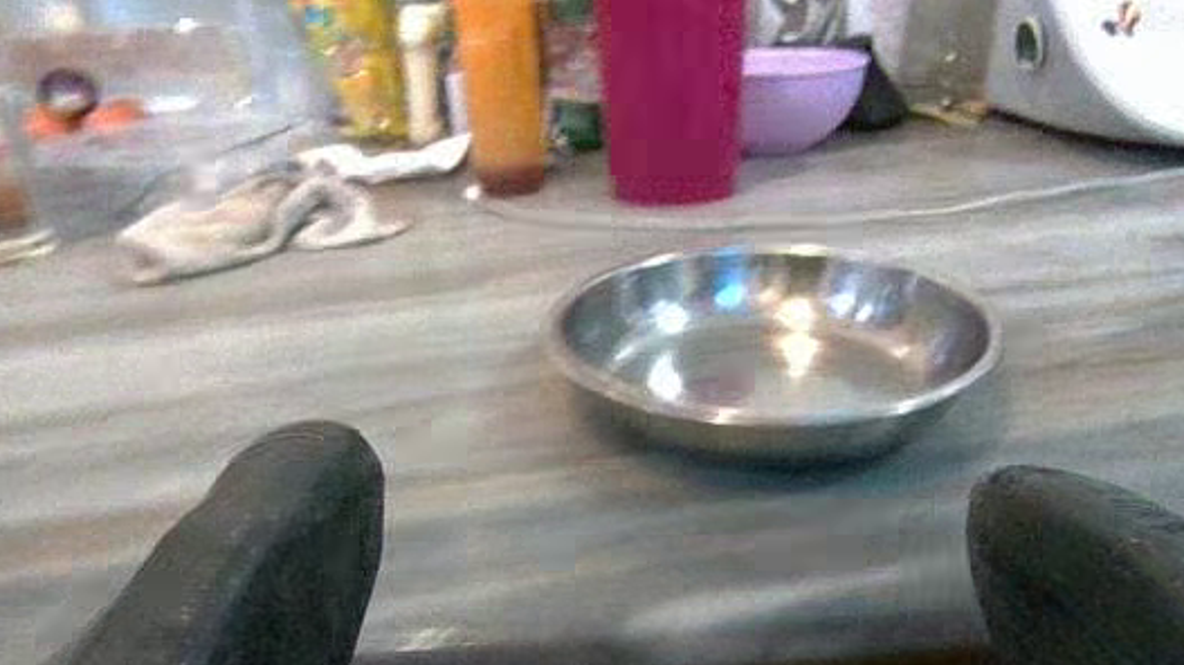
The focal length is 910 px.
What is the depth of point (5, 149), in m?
0.528
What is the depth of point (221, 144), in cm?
56.7
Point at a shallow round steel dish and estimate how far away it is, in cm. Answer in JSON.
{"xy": [771, 347], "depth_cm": 35.0}
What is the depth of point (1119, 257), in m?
0.441
